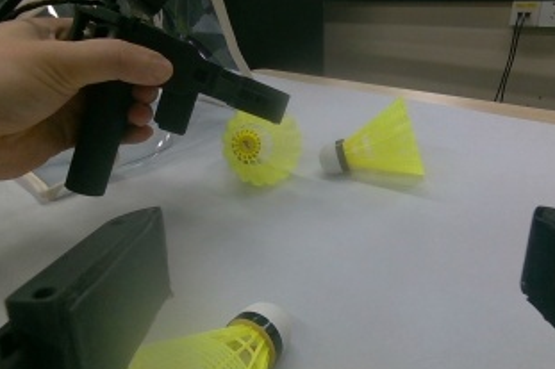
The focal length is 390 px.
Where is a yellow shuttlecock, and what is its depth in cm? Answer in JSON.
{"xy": [381, 148], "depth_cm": 29.4}
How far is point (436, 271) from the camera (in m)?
0.218
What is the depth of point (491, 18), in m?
1.327
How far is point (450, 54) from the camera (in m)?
1.462
